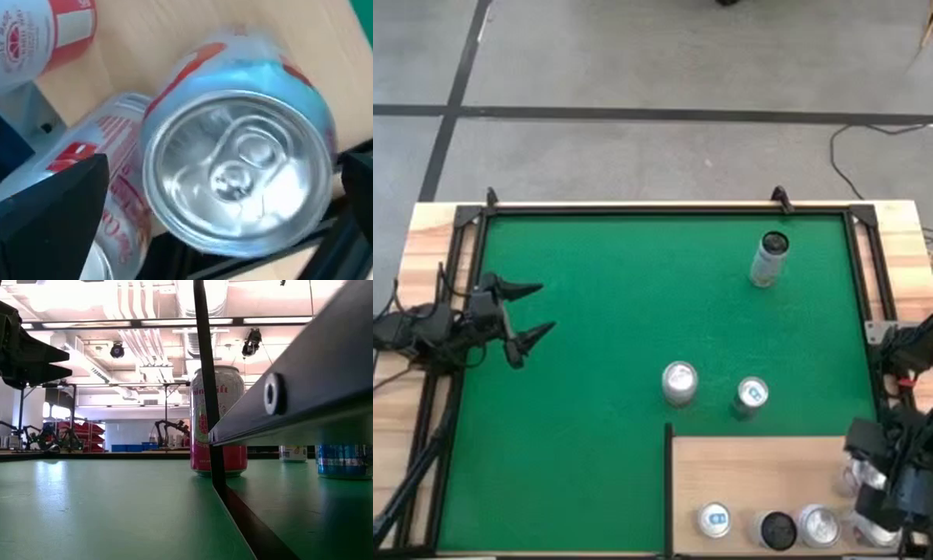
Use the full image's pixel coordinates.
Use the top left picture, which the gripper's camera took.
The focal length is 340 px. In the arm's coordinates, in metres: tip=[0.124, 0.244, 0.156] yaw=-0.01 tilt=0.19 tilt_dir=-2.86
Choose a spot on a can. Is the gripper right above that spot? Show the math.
Can: at (237, 170)
Going straight down, the gripper lands at: (235, 174)
Gap right in the image ≈ 0.001 m
Gap up in the image ≈ 0.006 m
Image right, in the arm's axes = (cos(yaw), sin(yaw)) = (cos(-0.01), sin(-0.01)) = (1.000, -0.010)
Image up, in the arm's axes = (-sin(yaw), cos(yaw)) = (0.010, 1.000)
Move = gap right * image right + gap up * image up = 0.001 * (1.000, -0.010) + 0.006 * (0.010, 1.000) = (0.001, 0.006) m
Target = tip + move = (0.124, 0.244) + (0.001, 0.006) = (0.125, 0.250) m
Length of the move = sqrt(0.001^2 + 0.006^2) = 0.006 m
Lined up (within 0.02 m)? 0.006 < 0.02, so yes
